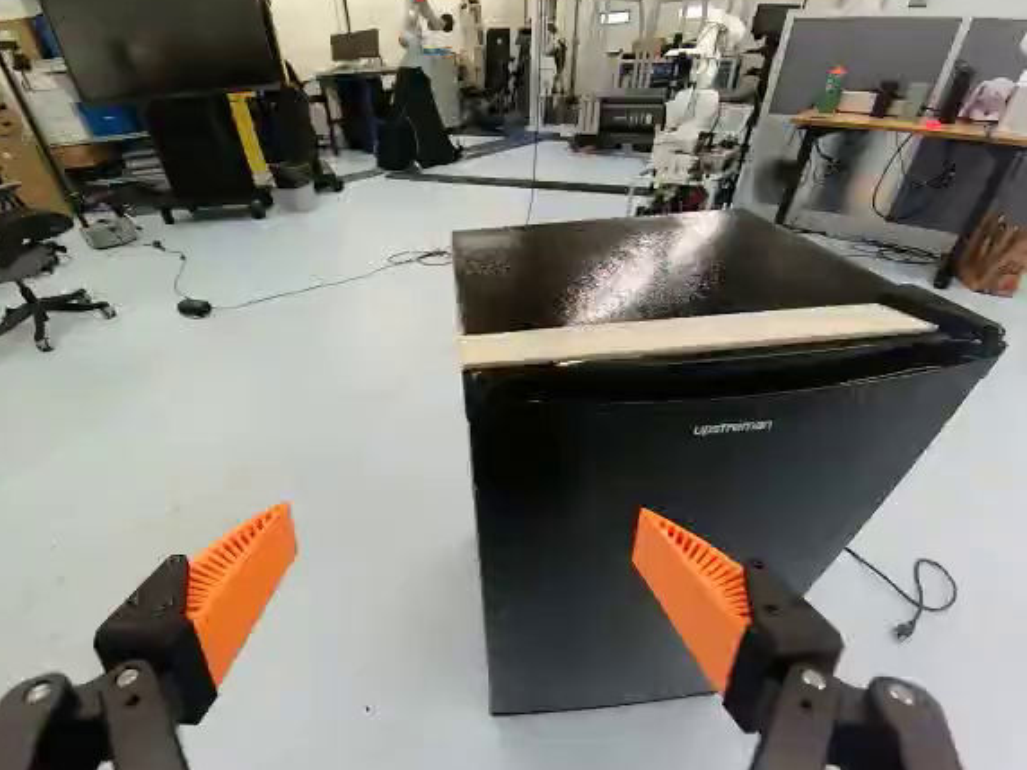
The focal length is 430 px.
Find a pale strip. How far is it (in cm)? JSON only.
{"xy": [686, 336], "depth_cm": 38.9}
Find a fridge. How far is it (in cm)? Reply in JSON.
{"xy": [579, 530], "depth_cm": 47.5}
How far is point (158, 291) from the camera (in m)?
2.88
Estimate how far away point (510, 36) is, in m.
6.57
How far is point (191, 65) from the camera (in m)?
3.04
